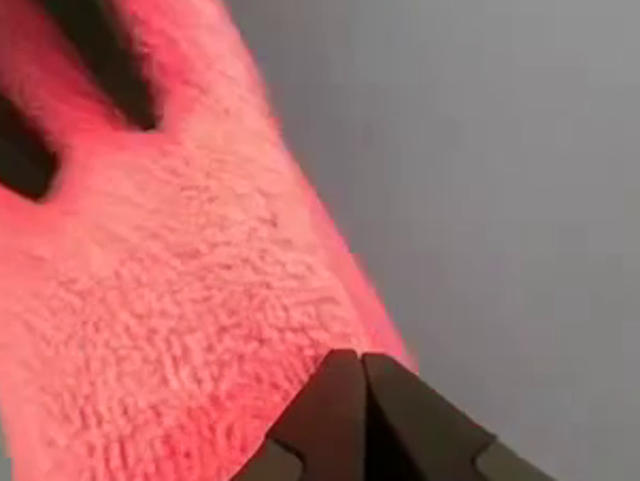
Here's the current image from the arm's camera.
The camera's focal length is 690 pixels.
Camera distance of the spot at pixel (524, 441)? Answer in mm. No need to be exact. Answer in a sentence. The spot at pixel (524, 441) sits 147 millimetres from the camera.
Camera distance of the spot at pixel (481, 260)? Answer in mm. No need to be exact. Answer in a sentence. The spot at pixel (481, 260) sits 167 millimetres from the camera.
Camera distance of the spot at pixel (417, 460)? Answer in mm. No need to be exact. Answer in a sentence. The spot at pixel (417, 460) sits 71 millimetres from the camera.
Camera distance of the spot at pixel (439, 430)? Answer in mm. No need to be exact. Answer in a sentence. The spot at pixel (439, 430) sits 77 millimetres from the camera.
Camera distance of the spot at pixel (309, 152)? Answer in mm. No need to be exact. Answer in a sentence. The spot at pixel (309, 152) sits 190 millimetres from the camera.
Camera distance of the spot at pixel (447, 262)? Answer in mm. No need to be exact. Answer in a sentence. The spot at pixel (447, 262) sits 168 millimetres from the camera.
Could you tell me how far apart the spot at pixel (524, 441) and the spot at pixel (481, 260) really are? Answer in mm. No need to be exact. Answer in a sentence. Measured in 3D, the distance from the spot at pixel (524, 441) to the spot at pixel (481, 260) is 43 millimetres.
